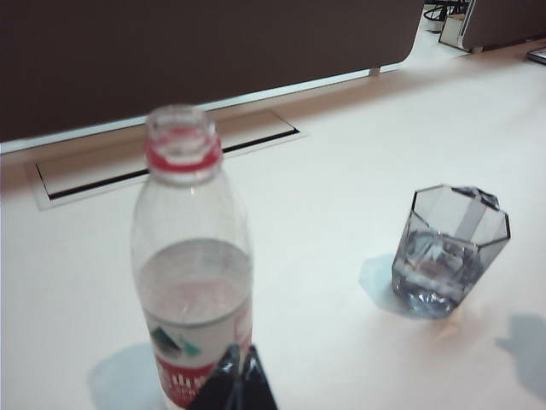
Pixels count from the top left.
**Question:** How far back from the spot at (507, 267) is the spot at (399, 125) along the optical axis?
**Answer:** ~10.3 inches

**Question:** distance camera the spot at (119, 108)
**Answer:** ~22.6 inches

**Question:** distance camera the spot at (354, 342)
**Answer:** ~13.1 inches

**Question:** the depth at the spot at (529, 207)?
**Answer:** ~19.9 inches

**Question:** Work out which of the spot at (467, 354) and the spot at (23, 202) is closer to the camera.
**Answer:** The spot at (467, 354)

